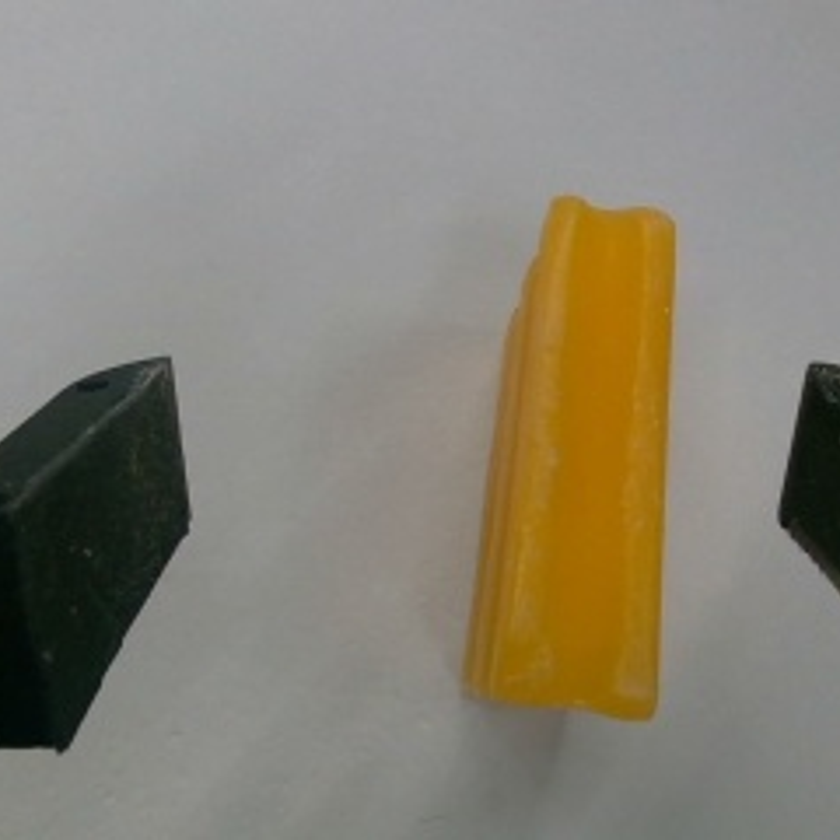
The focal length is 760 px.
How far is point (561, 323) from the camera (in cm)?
15.8
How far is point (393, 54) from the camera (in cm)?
26.2
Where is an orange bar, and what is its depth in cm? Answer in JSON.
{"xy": [565, 621], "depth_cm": 13.8}
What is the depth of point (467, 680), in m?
0.199
